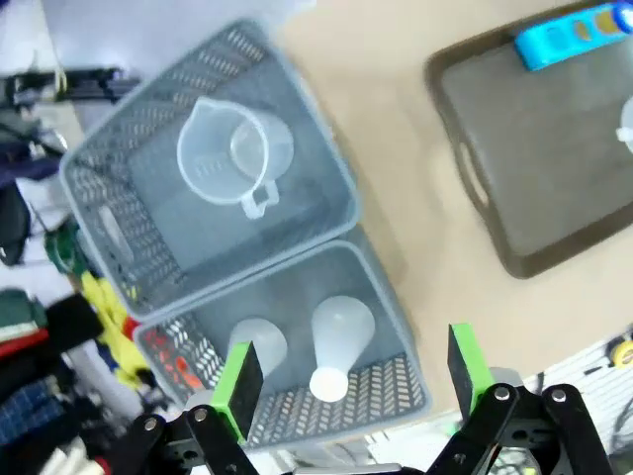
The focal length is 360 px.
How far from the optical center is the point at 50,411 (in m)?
0.91

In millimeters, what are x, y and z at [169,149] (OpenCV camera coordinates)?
(-202, -127, 451)

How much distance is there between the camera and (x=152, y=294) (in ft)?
1.41

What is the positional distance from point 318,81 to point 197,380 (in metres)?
0.43

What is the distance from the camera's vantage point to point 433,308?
45.5 centimetres

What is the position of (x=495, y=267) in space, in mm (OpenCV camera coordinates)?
(228, 32, 424)

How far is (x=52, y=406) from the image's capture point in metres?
0.92

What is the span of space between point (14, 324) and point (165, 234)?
0.87 m

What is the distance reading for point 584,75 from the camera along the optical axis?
32.3cm

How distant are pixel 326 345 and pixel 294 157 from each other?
22.6cm

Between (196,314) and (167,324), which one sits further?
(196,314)

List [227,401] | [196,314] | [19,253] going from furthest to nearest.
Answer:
[19,253], [196,314], [227,401]

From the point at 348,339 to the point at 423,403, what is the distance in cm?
11.5

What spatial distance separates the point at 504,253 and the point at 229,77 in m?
0.40

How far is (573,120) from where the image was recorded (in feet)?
1.13

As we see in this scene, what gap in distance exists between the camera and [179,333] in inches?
18.70

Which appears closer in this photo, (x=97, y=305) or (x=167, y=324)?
(x=167, y=324)

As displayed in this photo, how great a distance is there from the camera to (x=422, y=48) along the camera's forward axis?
0.36 m

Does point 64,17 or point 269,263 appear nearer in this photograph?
point 269,263

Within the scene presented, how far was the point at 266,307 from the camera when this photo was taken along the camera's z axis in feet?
1.61

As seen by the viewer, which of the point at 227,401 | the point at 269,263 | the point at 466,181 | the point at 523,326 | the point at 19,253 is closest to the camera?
the point at 227,401

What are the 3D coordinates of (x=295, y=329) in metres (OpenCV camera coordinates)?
(-0.032, 0.120, 0.493)

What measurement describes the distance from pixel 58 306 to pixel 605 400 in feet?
6.08
